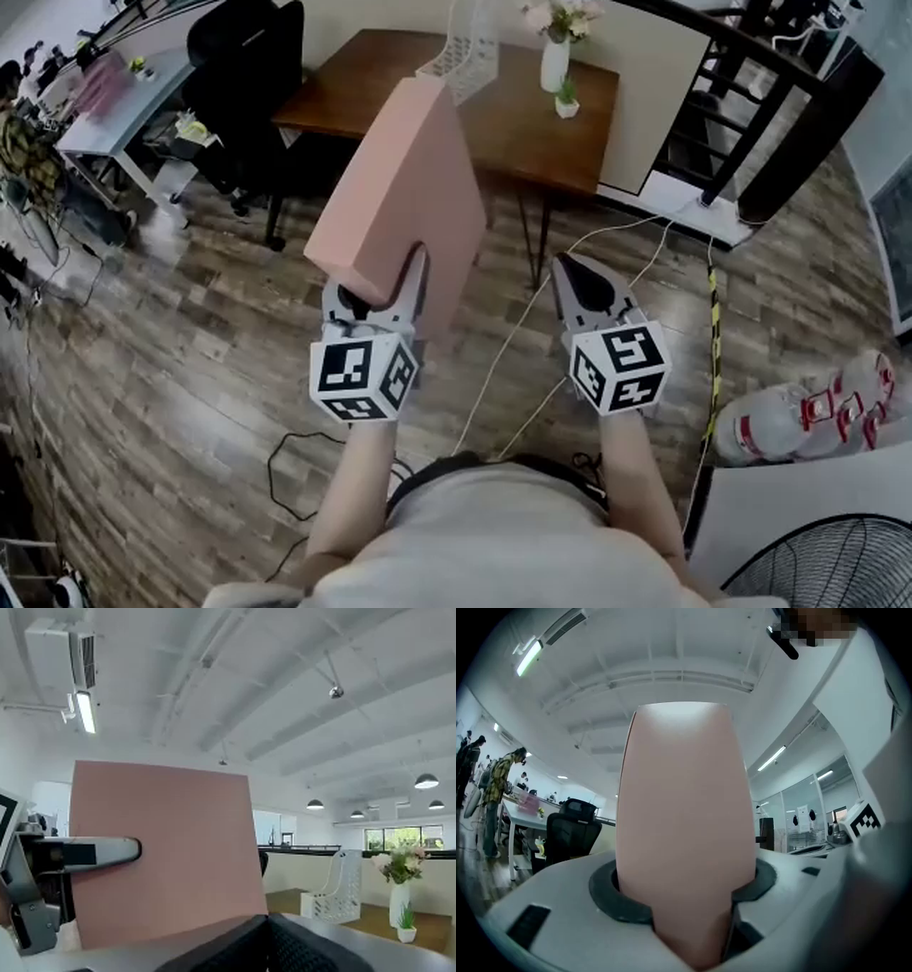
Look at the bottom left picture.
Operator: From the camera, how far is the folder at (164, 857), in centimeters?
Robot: Seen from the camera, the folder at (164, 857) lies at a depth of 20.6 centimeters.
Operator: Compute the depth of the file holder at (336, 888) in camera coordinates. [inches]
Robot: The camera is separated from the file holder at (336, 888) by 24.6 inches.
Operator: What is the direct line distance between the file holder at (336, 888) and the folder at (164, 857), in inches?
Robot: Going straight from the file holder at (336, 888) to the folder at (164, 857) covers 28.6 inches.
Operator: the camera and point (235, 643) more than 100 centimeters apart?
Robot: yep
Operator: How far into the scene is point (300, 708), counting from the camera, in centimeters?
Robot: The distance between the lens and point (300, 708) is 338.1 centimeters.
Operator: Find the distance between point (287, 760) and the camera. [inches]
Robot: Point (287, 760) lies at roughly 202.5 inches from the camera.
